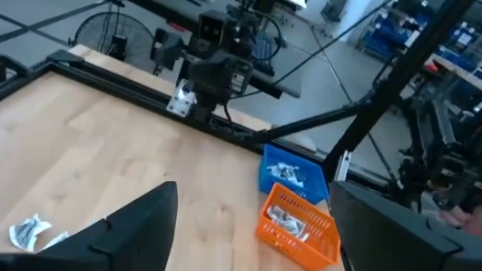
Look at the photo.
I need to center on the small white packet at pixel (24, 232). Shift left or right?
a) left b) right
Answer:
a) left
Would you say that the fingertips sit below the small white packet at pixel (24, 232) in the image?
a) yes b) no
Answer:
b) no
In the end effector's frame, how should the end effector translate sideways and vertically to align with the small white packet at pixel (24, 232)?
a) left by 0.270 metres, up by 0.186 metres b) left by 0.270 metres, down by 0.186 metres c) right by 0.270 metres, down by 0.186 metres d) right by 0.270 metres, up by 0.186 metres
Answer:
b) left by 0.270 metres, down by 0.186 metres
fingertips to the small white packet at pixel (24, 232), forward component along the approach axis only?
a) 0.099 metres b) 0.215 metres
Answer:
b) 0.215 metres
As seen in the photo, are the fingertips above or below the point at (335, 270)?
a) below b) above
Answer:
b) above
